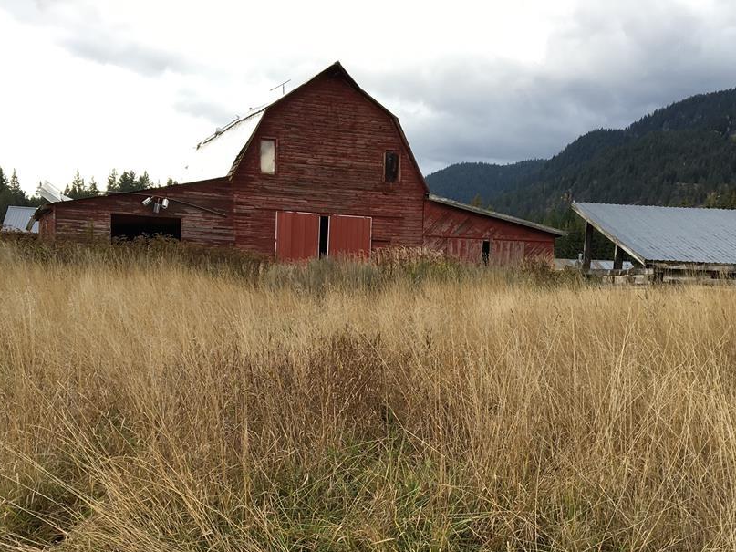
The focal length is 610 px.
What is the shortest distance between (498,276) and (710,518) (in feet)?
28.4

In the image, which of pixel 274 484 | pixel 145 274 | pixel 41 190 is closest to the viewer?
pixel 274 484

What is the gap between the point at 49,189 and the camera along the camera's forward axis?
29.2m

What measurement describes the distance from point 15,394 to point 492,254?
22799mm

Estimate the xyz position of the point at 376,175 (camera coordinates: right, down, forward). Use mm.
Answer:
(333, -4028, 24311)

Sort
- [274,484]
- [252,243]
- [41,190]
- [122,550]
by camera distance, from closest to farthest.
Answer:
[122,550]
[274,484]
[252,243]
[41,190]

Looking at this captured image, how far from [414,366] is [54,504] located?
7.34ft

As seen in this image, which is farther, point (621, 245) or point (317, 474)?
point (621, 245)

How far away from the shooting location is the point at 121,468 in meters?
2.98

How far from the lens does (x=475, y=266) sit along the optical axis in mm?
12793

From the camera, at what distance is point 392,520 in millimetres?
2523

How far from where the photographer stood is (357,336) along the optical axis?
486cm

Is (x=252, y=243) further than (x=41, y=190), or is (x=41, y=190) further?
(x=41, y=190)

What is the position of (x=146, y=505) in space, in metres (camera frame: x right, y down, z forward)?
(-0.99, 1.02, 2.70)

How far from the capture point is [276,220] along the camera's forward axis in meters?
23.2

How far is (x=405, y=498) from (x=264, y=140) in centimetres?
2166

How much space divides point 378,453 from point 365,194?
21263 millimetres

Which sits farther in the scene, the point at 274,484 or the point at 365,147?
the point at 365,147

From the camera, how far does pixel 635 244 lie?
1874 centimetres

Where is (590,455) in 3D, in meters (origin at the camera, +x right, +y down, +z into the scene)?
(1.08, 0.87, 2.93)

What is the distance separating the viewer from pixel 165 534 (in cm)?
257

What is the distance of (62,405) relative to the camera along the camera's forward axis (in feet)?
11.9

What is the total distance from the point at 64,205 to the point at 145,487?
20539 mm
